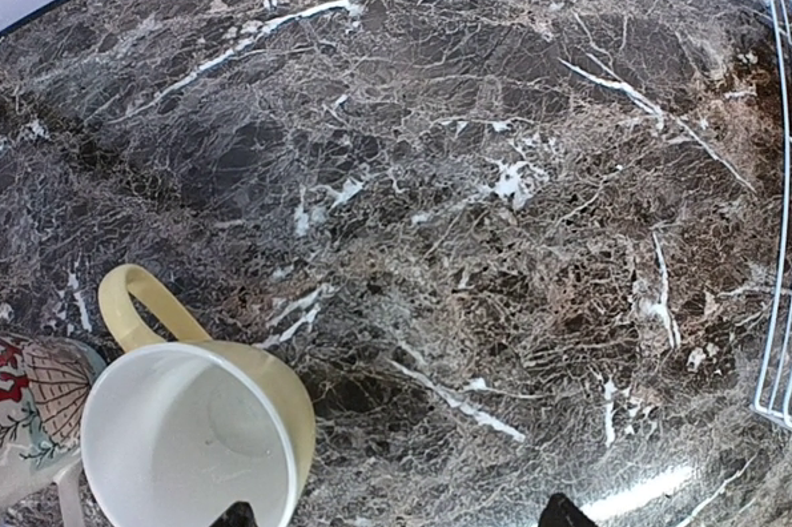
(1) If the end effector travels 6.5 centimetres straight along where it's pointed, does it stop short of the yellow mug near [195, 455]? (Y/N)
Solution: Y
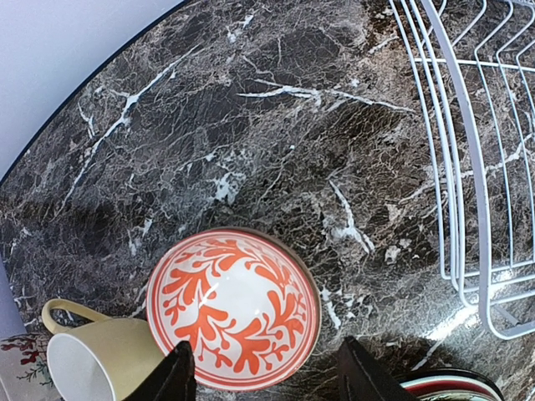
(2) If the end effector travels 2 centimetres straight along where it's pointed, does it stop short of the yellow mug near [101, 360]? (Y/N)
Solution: Y
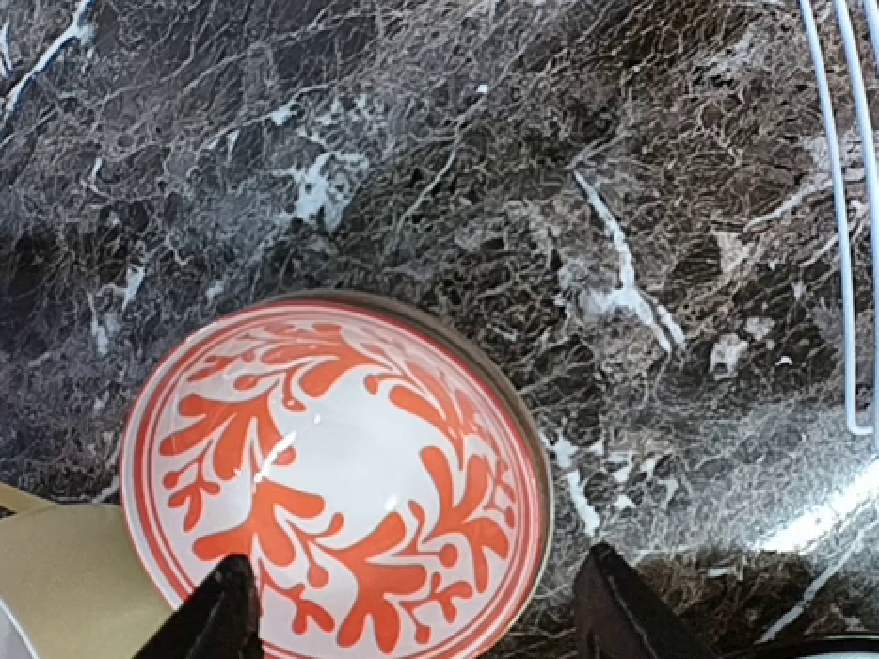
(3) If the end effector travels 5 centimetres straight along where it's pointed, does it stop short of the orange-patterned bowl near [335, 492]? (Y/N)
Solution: Y
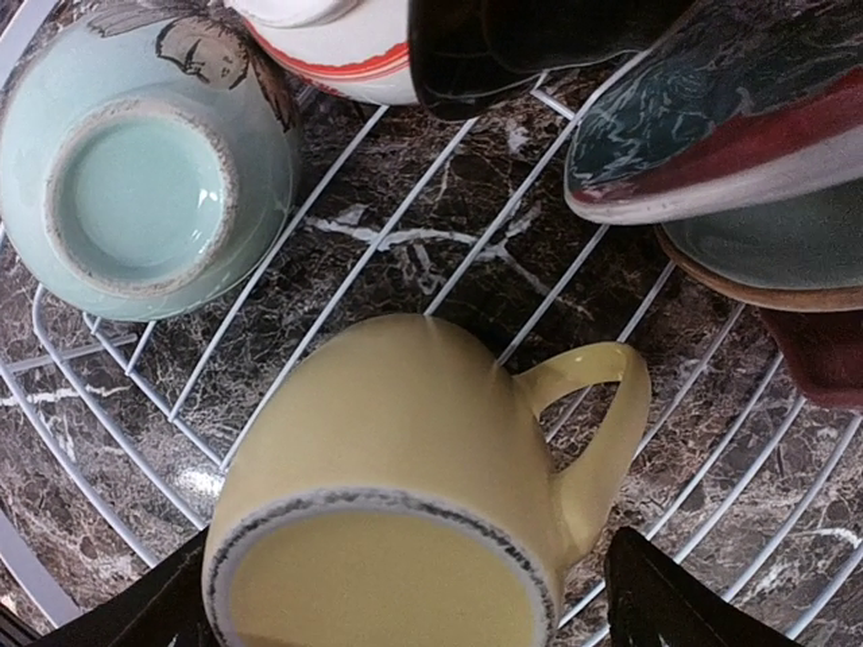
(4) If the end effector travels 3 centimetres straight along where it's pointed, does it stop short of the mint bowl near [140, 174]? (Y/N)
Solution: Y
